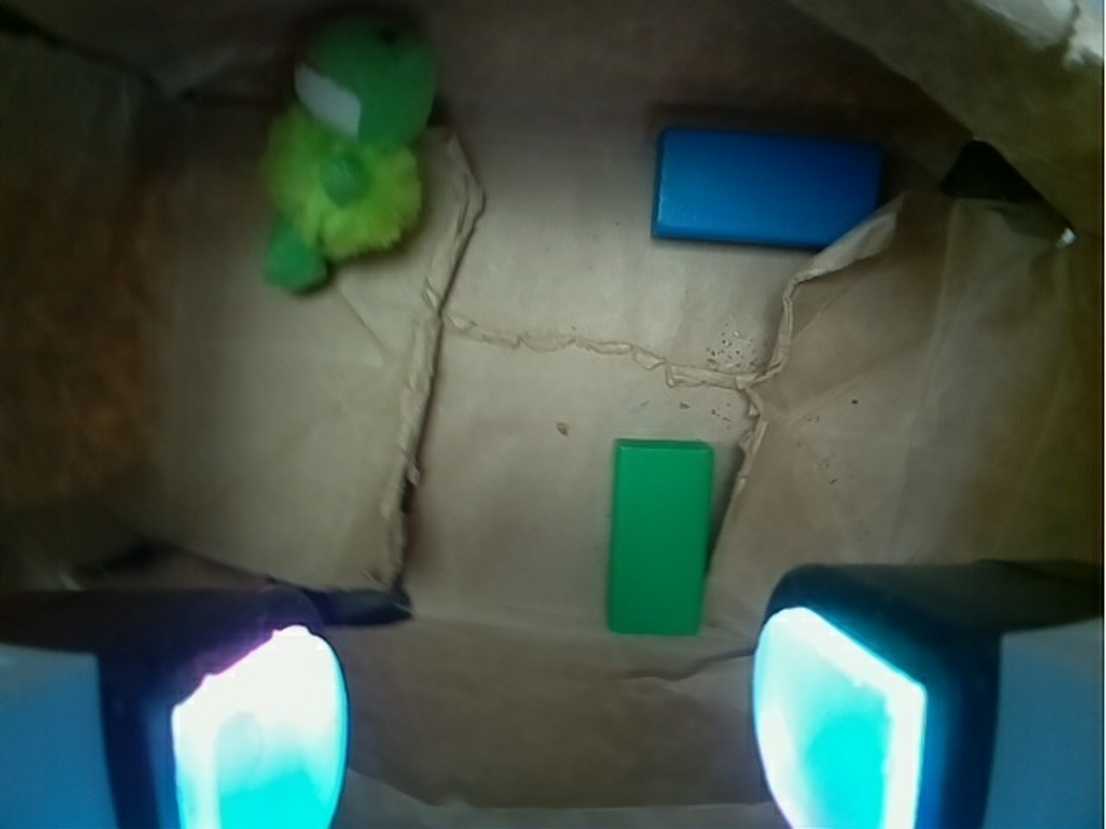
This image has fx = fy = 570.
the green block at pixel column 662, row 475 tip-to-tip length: 6.0 centimetres
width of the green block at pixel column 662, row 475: 2.9 centimetres
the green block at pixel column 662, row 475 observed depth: 16.9 centimetres
